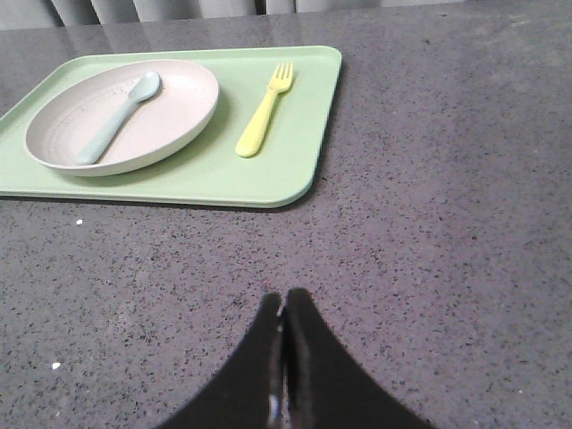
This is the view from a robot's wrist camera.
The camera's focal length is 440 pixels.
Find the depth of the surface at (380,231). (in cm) 31.8 centimetres
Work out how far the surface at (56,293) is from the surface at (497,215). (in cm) 32.0 centimetres
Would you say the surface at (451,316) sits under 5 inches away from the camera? nope
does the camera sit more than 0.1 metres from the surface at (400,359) yep
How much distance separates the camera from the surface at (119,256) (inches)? 13.3 inches
